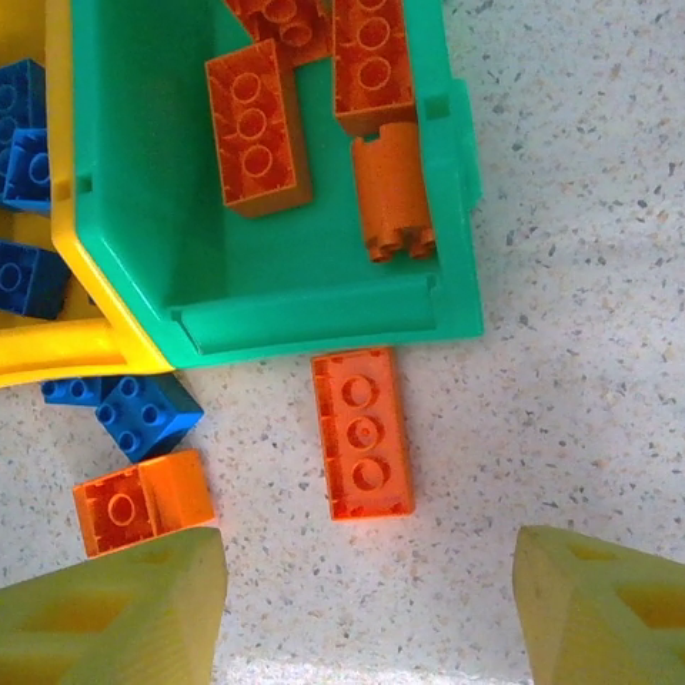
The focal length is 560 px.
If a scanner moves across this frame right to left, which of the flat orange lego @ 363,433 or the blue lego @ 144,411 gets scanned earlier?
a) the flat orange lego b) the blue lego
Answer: a) the flat orange lego
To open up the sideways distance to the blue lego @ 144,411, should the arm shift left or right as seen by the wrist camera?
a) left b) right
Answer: b) right
